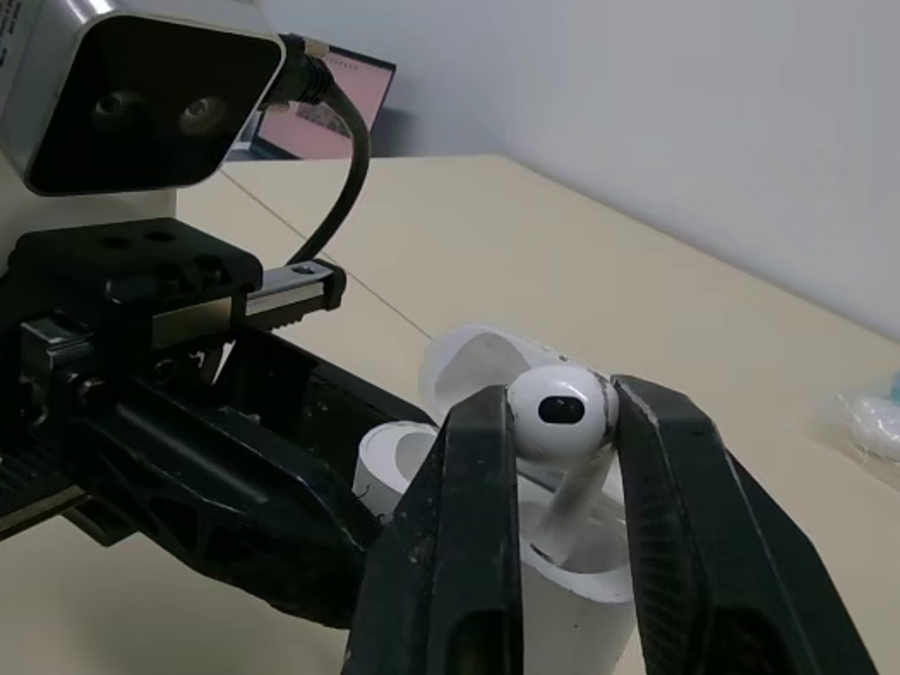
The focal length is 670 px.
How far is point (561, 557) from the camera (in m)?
0.102
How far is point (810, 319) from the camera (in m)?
0.612
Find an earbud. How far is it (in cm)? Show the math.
Pixel: (564, 406)
Opposite edges: (556, 365), (574, 461)
Span in pixels = sqrt((574 - 556)^2 + (461 - 365)^2) = 98 px
Actual span: about 1.4 cm
Depth = focal length * actual span / span in pixels = 670 * 1.4 / 98 = 9.6 cm
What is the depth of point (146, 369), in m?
0.126
